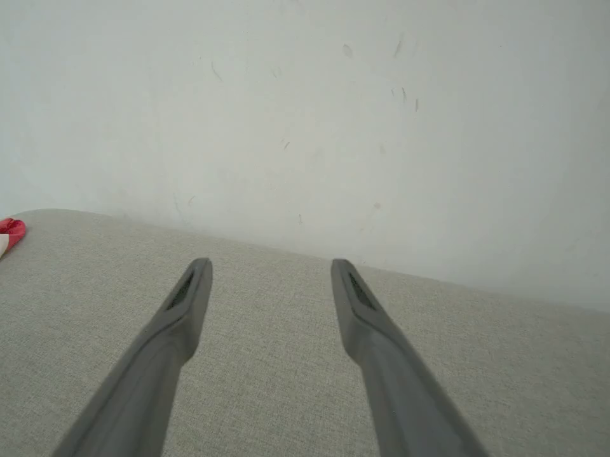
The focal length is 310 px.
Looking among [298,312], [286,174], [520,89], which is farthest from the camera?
[286,174]

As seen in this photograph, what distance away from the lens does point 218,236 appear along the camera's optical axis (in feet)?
2.097

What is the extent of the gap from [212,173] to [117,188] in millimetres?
258

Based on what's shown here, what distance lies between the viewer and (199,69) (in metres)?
0.481

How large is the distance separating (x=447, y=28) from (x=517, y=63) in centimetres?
9.0

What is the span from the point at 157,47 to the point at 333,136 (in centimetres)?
32.1

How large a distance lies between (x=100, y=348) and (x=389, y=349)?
0.284 m

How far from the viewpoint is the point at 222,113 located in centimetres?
50.6

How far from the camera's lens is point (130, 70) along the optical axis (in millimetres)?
510

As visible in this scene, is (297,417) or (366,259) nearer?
(297,417)

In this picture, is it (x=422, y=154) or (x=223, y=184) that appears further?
(x=223, y=184)

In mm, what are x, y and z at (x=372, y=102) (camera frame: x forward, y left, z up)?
(443, -91, 174)

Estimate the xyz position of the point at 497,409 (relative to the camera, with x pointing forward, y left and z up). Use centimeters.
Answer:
(25.4, -14.9, -14.1)

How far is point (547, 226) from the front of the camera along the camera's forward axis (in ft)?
1.522

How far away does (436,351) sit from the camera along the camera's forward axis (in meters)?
0.301

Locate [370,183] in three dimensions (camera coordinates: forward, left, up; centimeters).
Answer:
(50.0, -10.0, 7.0)

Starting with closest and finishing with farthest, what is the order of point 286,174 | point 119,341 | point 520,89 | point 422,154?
point 119,341 → point 520,89 → point 422,154 → point 286,174

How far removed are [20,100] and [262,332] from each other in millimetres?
761

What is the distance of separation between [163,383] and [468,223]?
1.655 feet

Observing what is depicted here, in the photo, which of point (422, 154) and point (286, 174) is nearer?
point (422, 154)

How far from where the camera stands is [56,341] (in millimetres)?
261

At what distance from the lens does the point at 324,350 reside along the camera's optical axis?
28.5cm

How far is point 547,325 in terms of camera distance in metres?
0.356
